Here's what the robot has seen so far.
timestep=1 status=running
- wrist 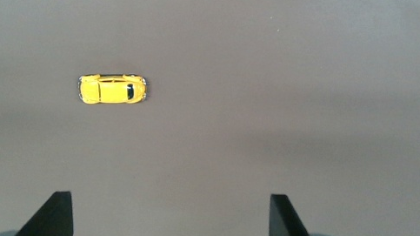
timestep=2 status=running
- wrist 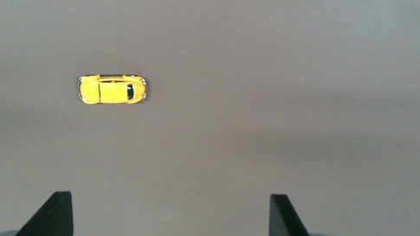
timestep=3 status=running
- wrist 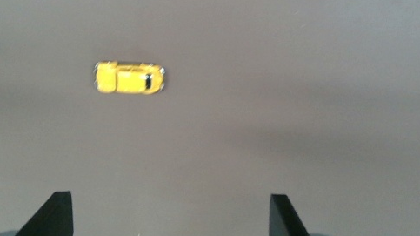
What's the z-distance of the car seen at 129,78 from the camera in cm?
51.7 cm.
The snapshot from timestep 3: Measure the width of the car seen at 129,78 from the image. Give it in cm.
4.8 cm.
